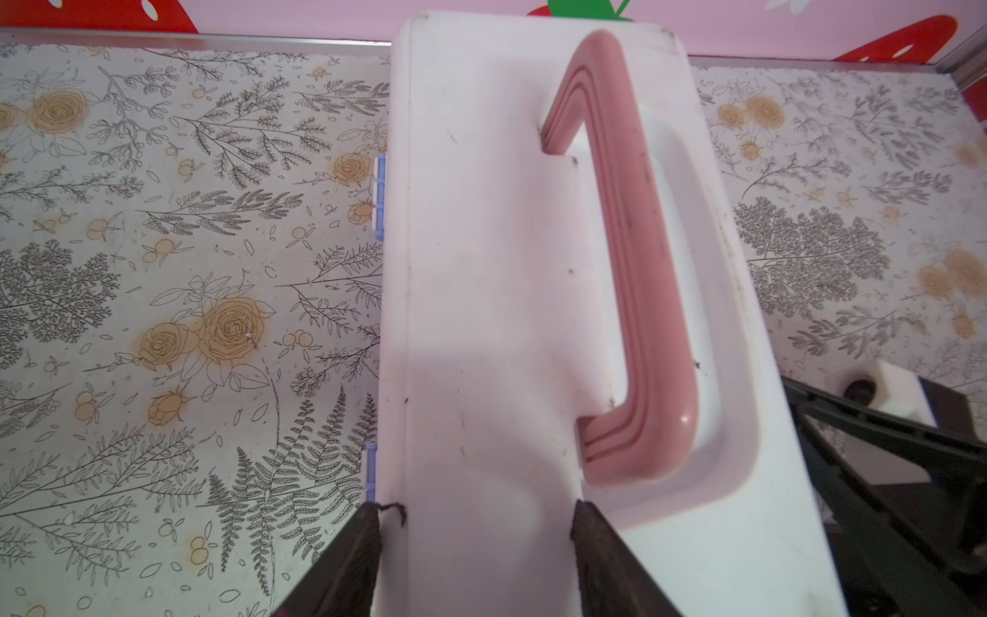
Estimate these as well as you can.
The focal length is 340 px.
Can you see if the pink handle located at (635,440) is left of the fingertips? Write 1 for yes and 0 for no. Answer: 0
